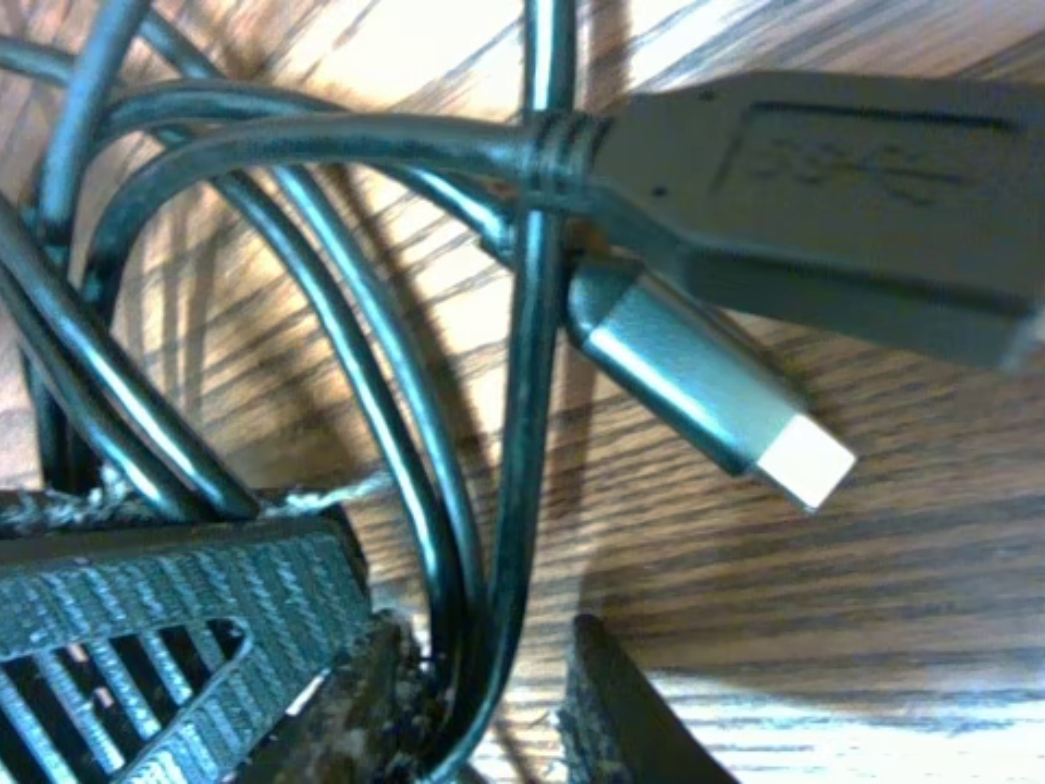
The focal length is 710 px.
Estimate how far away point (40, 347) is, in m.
0.09
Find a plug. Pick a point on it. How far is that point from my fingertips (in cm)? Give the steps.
Where the fingertips would meet: pixel (497, 648), depth ≈ 9.5 cm
Plug: pixel (841, 203), depth ≈ 5.0 cm
Ahead = object depth − fingertip depth = 5.0 − 9.5 = -4.5 cm
Right of the fingertips ≈ 2.5 cm
Down from the fingertips ≈ -4.8 cm
Total distance = √(ahead² + right² + down²) = √((-4.5)² + 2.5² + (-4.8)²) = 7.0 cm
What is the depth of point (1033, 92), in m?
0.05
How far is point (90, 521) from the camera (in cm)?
8.5
